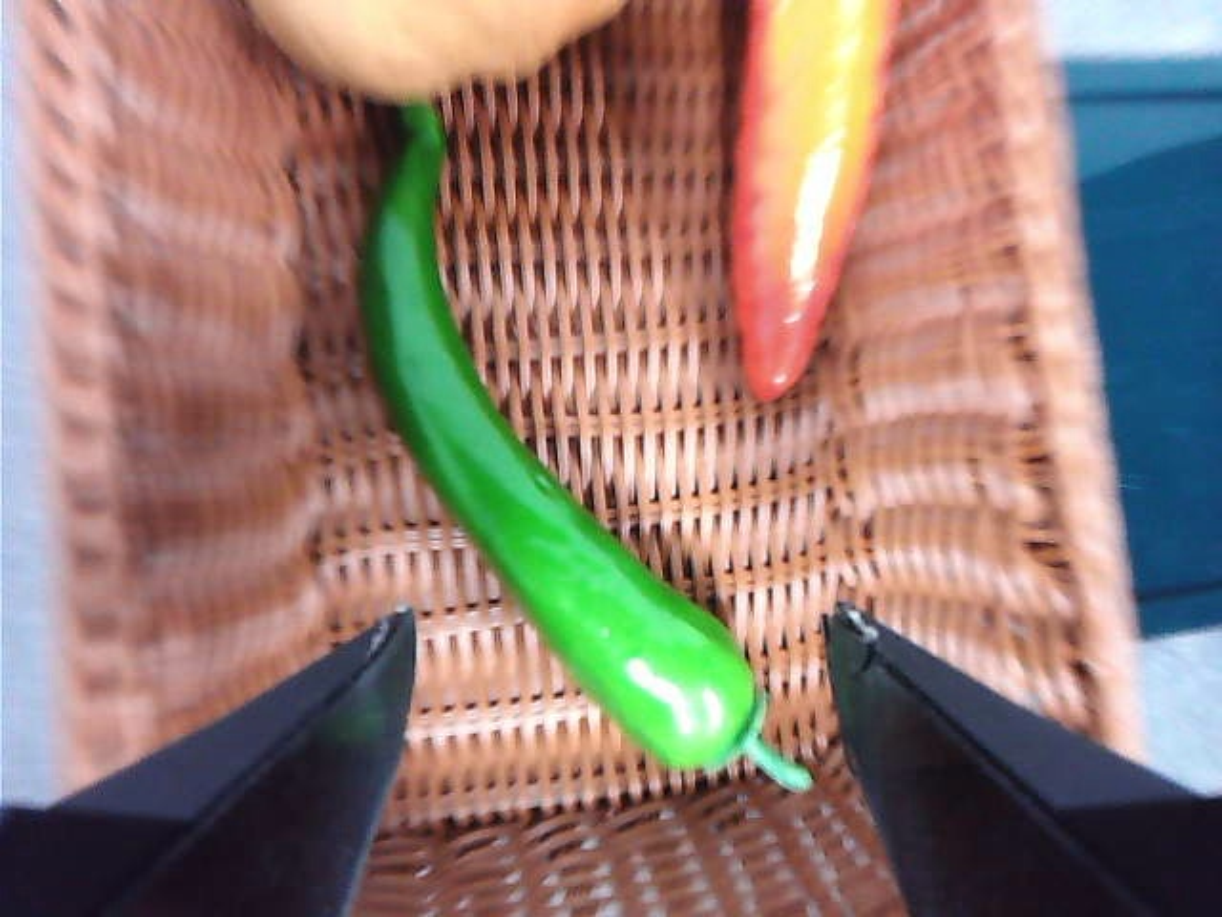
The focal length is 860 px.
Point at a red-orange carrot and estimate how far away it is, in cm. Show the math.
Location: (802, 174)
Edge pixels: (735, 191), (862, 203)
Apparent span = √((862 − 735)² + (203 − 191)²) = 128 px
True span ≈ 3.1 cm
Depth = focal length × true span / apparent span = 860 × 3.1 / 128 = 20.8 cm
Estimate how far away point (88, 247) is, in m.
0.152
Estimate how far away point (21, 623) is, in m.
0.199
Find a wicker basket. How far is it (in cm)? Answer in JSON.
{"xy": [917, 478], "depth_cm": 21.7}
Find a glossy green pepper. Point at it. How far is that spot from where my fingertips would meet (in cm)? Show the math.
Where the fingertips would meet: at (624, 634), depth ≈ 13.3 cm
Glossy green pepper: at (514, 516), depth ≈ 18.1 cm
Forward = object depth − fingertip depth = 18.1 − 13.3 = 4.8 cm
Right of the fingertips ≈ -2.3 cm
Down from the fingertips ≈ -1.5 cm
Straight-line distance = √(forward² + right² + down²) = √(4.8² + (-2.3)² + (-1.5)²) = 5.5 cm
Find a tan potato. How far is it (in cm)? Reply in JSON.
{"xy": [419, 29], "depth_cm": 18.3}
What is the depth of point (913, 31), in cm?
21.1
